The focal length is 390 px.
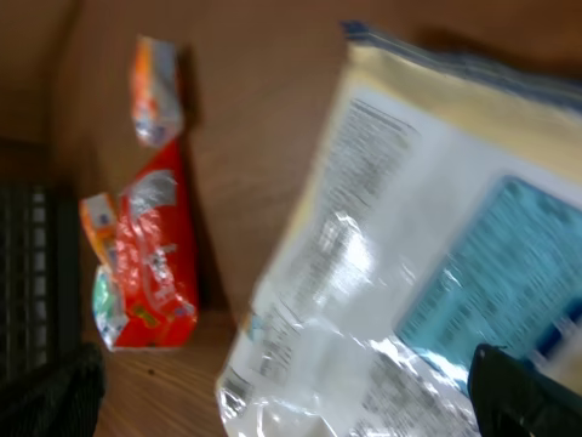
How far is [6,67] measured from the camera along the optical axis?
2.486 feet

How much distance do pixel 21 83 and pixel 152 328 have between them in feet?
2.562

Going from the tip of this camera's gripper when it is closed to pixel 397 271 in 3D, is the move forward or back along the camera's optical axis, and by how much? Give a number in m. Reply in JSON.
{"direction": "forward", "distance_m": 0.058}

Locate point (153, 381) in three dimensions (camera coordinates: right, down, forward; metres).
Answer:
(-0.131, 0.155, 0.370)

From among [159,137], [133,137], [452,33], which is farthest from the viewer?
[133,137]

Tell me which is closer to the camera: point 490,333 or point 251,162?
point 490,333

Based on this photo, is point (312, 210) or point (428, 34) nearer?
point (428, 34)

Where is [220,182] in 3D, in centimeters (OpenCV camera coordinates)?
(-5.0, -2.5, 27.8)

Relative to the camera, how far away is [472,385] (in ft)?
0.308

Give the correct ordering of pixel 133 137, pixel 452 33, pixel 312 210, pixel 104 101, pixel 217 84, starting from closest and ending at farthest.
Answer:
pixel 452 33
pixel 312 210
pixel 217 84
pixel 133 137
pixel 104 101

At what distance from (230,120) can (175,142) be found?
7.2 centimetres

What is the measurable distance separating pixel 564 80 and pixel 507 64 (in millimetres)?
19

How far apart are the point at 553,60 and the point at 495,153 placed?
0.034m

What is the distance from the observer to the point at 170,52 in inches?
12.60

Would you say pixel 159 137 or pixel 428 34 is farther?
pixel 159 137

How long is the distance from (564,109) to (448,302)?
2.81 inches

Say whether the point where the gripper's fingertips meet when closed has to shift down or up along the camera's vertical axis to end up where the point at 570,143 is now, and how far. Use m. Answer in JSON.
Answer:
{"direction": "up", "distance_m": 0.057}

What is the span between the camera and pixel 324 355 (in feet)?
0.570

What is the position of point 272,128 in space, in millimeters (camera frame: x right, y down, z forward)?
(-11, -54, 234)

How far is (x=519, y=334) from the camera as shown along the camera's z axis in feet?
0.399

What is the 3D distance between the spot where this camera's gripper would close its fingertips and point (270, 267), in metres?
0.126

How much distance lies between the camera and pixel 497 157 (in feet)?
0.418

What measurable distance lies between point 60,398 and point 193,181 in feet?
0.799

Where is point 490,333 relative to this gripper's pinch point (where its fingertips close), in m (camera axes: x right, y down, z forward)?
(0.066, 0.003, 0.033)

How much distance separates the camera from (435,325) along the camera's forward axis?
14.1 cm

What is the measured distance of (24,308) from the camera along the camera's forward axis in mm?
547

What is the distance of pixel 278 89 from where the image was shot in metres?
0.230
